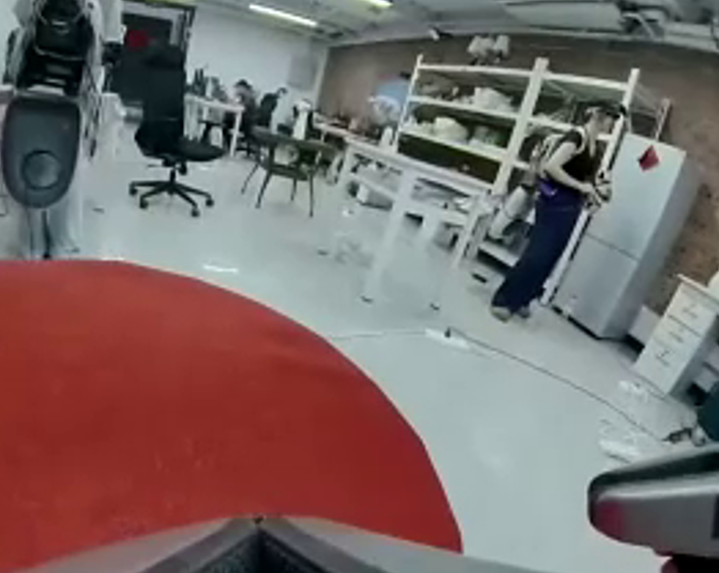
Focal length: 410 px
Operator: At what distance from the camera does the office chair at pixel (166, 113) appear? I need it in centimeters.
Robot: 253.8
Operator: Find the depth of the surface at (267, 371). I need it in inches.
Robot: 12.0
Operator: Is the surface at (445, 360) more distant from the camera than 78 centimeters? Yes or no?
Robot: Yes.
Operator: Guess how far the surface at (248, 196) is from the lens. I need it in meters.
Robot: 3.640
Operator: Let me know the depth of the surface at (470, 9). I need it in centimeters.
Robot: 462.6
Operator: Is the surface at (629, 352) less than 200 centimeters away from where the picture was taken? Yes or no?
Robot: No.
